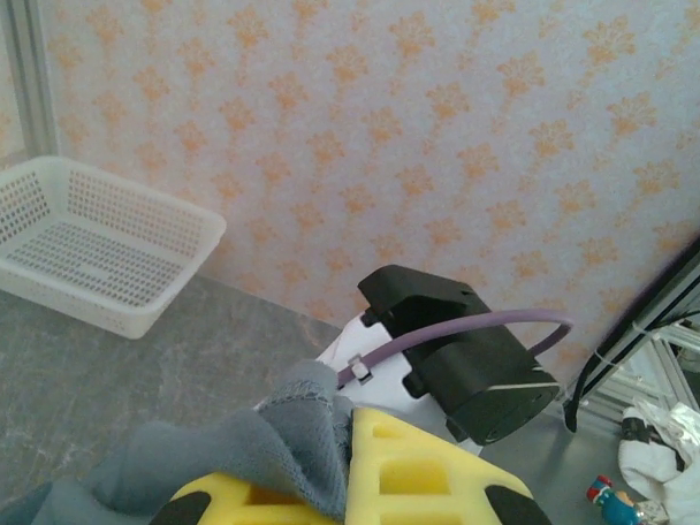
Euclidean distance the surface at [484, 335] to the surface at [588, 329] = 22.3 inches
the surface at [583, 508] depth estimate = 25.5 inches
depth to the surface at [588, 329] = 28.8 inches
